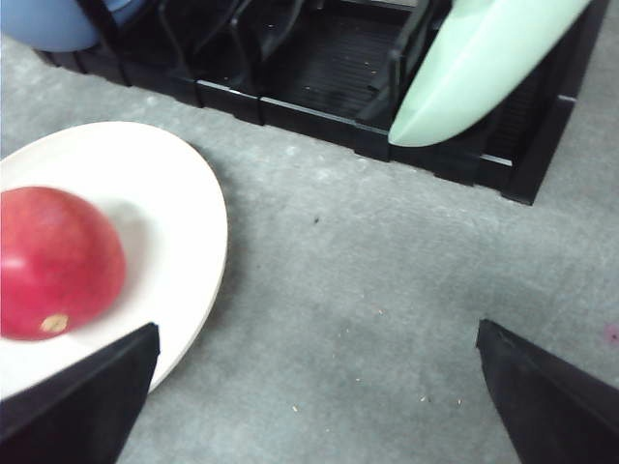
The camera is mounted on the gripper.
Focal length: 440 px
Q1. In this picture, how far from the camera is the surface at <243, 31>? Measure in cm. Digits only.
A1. 24.4

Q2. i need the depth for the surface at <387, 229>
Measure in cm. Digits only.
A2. 24.9

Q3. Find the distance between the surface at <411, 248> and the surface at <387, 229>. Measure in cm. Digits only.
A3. 1.8

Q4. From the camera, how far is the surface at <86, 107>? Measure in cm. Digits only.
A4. 34.3

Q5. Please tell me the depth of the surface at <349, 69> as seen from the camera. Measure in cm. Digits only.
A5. 30.3

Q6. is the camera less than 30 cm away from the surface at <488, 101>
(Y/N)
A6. Y

